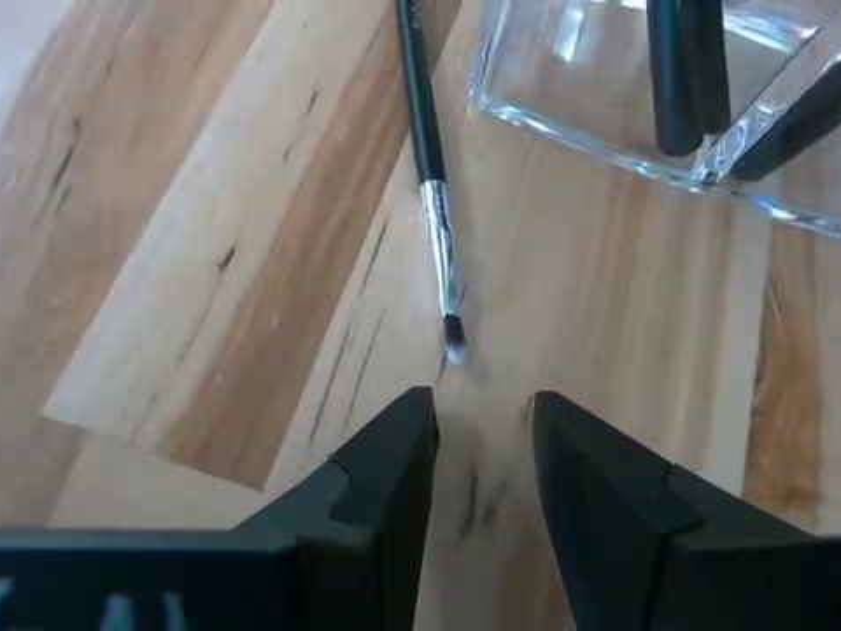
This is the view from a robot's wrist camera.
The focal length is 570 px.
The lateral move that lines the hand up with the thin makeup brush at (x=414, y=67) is 1.6 cm left.
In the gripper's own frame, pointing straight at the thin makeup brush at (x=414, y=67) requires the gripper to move up.
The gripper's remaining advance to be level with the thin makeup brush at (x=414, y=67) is 4.8 cm.
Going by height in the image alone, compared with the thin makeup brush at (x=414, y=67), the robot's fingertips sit lower.
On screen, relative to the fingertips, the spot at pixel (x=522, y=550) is lower.
